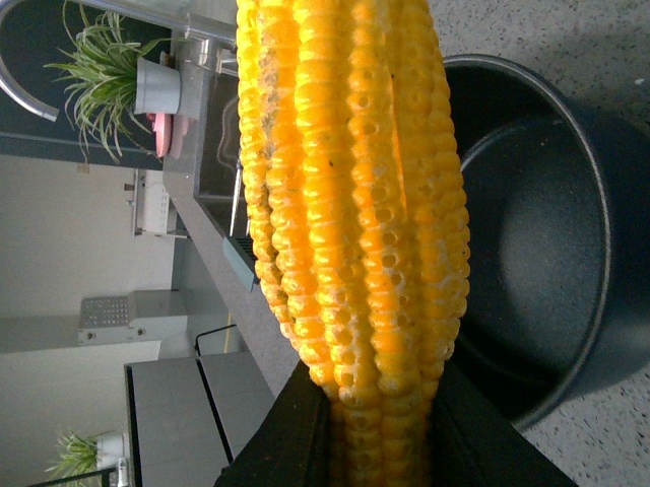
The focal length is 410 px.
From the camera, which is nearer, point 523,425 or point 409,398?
point 409,398

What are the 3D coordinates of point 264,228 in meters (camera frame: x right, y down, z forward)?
(-0.013, -0.004, 0.085)

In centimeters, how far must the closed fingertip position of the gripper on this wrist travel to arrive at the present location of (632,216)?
9.1

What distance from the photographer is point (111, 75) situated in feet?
3.838

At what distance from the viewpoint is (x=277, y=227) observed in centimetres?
7.6

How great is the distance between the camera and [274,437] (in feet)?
0.209

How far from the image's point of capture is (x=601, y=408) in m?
0.193

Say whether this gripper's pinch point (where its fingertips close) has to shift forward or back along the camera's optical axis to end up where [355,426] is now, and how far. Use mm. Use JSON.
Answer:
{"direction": "back", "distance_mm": 27}

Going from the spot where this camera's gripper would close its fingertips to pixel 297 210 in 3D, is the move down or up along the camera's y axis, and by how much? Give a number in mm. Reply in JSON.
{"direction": "up", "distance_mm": 29}

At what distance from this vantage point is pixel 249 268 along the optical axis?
63.0 centimetres

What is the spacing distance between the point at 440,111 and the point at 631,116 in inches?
6.35

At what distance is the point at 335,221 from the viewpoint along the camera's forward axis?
0.071 metres

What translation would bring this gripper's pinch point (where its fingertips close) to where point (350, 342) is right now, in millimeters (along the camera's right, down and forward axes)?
(-3, -6, -27)

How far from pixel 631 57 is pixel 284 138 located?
19.4 cm

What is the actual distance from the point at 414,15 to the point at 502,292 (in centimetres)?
20.3

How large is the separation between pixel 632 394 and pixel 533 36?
0.629 feet

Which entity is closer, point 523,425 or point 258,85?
point 258,85

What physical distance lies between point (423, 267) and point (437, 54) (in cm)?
4.1

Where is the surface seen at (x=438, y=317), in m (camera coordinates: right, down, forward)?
(0.021, 0.013, 0.076)

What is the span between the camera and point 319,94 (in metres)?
0.068

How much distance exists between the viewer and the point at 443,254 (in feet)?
0.246

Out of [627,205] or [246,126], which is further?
[627,205]

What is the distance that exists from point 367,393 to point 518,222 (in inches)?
7.63

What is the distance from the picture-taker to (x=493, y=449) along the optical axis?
6.2cm

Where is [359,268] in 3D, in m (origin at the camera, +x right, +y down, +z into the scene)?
(0.006, 0.004, 0.072)
